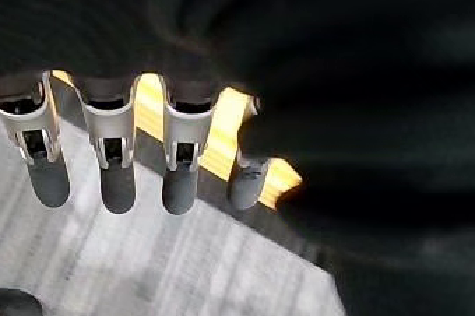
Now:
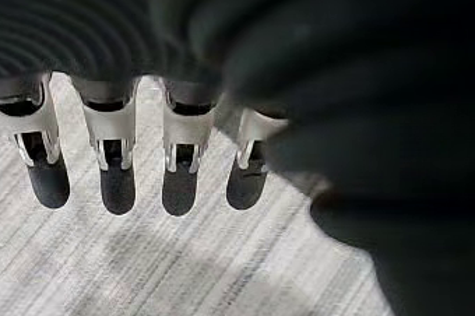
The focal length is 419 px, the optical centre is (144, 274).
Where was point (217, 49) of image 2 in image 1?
on the gripper
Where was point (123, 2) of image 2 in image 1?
on the gripper
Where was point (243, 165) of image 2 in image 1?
on the gripper
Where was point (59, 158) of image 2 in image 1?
on the gripper
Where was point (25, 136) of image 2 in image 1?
on the gripper
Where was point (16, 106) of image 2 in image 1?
on the gripper
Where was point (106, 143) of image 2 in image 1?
on the gripper
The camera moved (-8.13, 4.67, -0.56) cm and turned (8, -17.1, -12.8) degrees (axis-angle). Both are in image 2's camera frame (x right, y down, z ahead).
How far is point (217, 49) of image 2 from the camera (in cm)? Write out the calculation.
In image 1: it moves with the camera, so can't triangulate
Estimated depth: about 6.3 cm
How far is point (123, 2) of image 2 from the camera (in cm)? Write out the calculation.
In image 1: it moves with the camera, so can't triangulate
Estimated depth: about 6.4 cm
